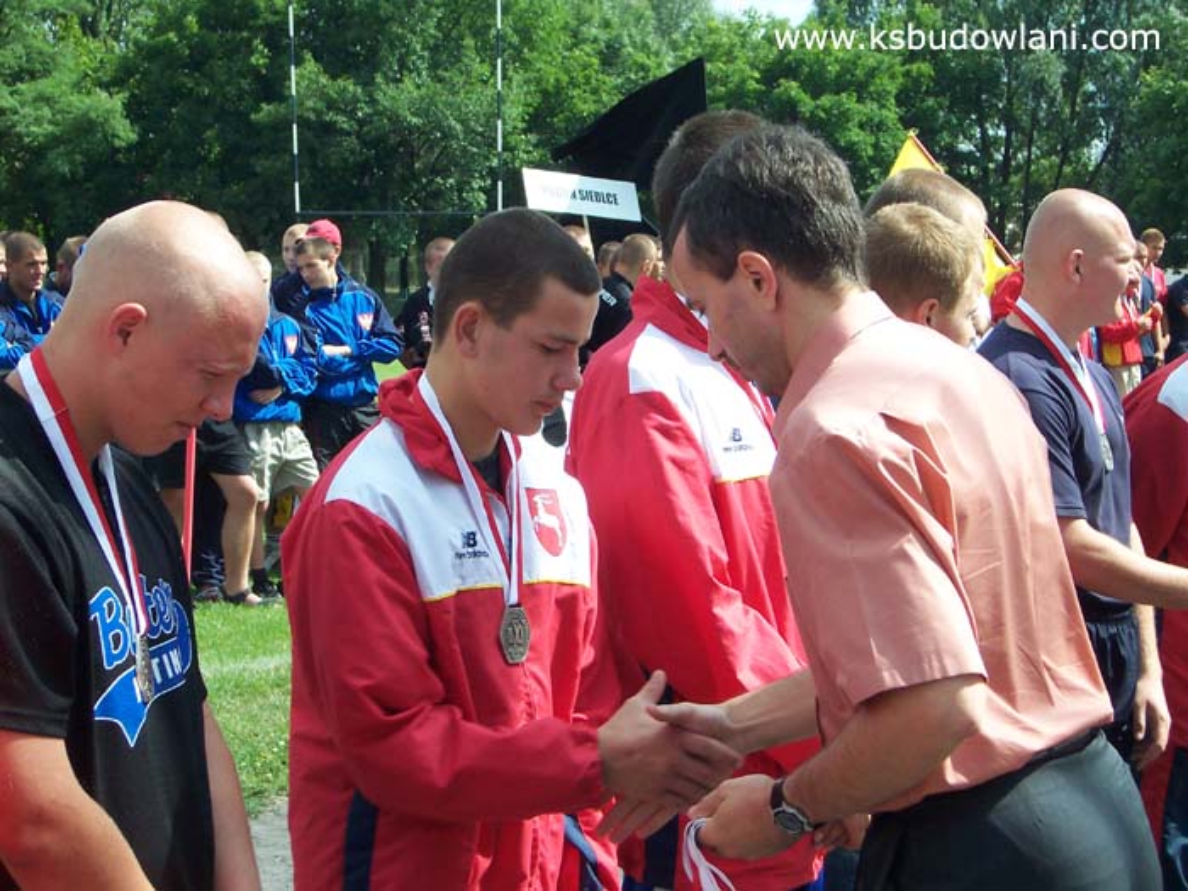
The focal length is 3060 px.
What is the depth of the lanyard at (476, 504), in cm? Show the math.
Endpoints: (423, 373), (517, 606)
Actual size ≈ 28.0 cm
Size in pixels = √((517 - 423)² + (606 - 373)²) = 251 px
Depth = focal length × actual size / size in pixels = 3060 × 28.0 / 251 = 341.4 cm
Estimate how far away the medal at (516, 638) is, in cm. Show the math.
Endpoints: (515, 604), (515, 665)
Actual size ≈ 6.7 cm
Size in pixels = 665 - 604 = 61 px
Depth = focal length × actual size / size in pixels = 3060 × 6.7 / 61 = 336.1 cm
